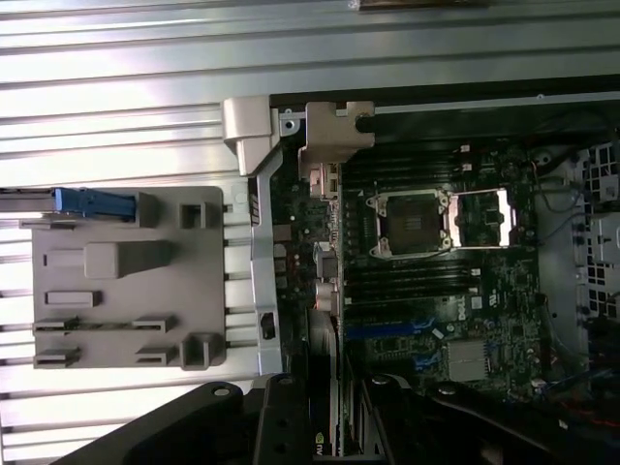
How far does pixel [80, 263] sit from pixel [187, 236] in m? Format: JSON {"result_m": 0.121}
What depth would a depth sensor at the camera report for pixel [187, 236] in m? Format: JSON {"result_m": 0.439}
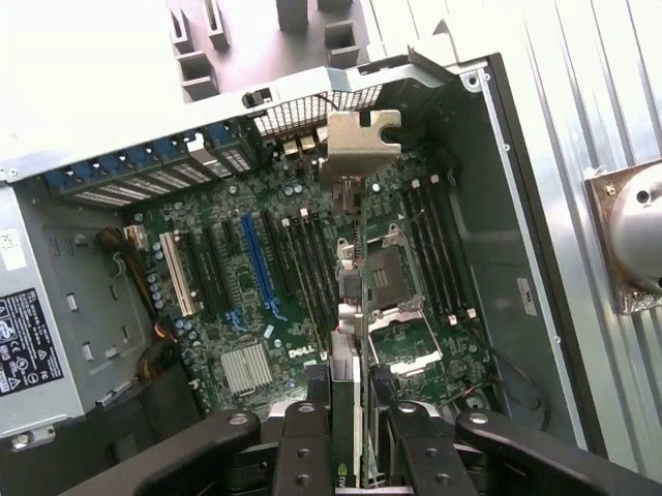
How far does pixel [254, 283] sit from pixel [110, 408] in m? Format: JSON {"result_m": 0.174}
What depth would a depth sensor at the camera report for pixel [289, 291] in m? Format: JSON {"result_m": 0.418}
